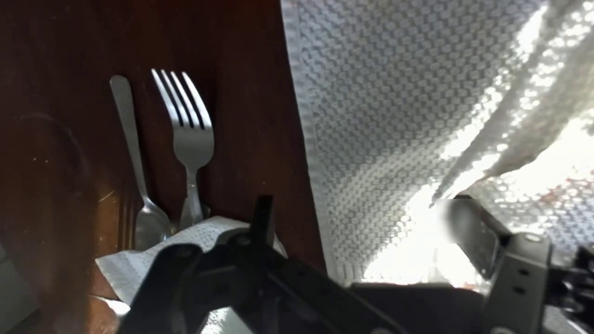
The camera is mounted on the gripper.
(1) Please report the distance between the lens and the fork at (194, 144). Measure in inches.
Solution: 8.4 in
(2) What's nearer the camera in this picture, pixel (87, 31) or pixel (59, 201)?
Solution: Pixel (87, 31)
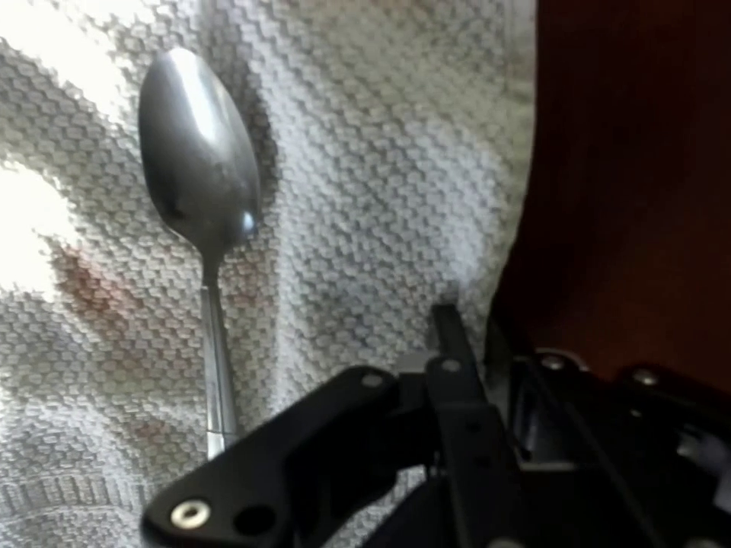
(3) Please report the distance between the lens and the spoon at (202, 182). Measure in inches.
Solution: 6.2 in
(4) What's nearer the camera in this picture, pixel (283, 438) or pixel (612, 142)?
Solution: Pixel (283, 438)
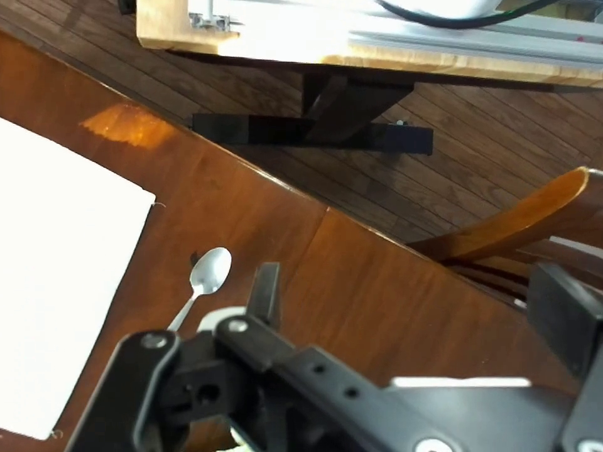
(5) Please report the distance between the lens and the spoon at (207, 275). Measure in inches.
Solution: 18.9 in
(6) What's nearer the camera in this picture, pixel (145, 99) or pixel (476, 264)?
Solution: Pixel (476, 264)
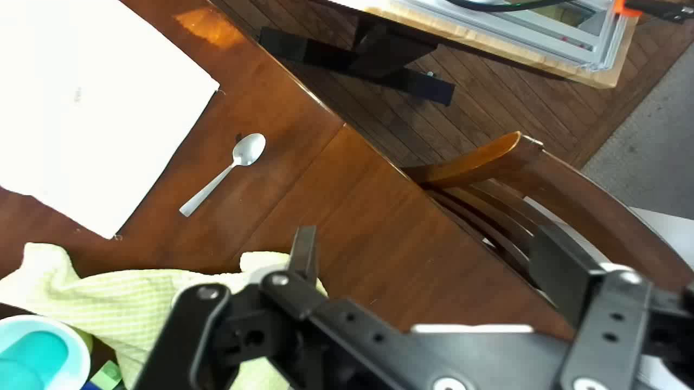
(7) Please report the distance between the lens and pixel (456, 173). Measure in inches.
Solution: 22.1 in
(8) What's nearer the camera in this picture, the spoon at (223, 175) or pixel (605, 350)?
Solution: Pixel (605, 350)
